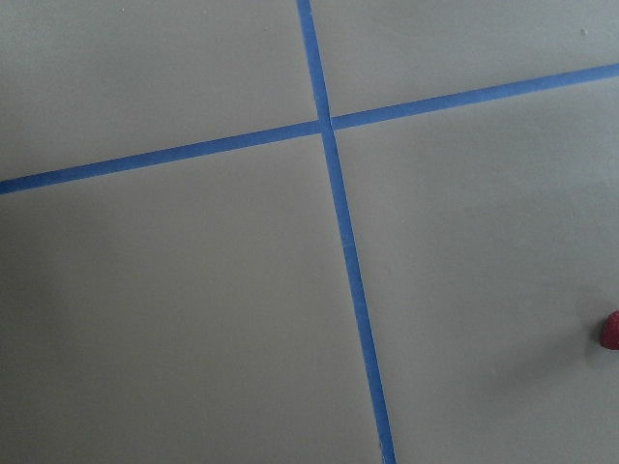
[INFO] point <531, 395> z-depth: 35.1 cm
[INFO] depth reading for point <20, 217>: 34.2 cm
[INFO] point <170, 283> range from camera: 34.5 cm
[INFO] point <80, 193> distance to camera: 34.2 cm
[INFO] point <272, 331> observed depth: 34.7 cm
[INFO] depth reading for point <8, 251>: 34.3 cm
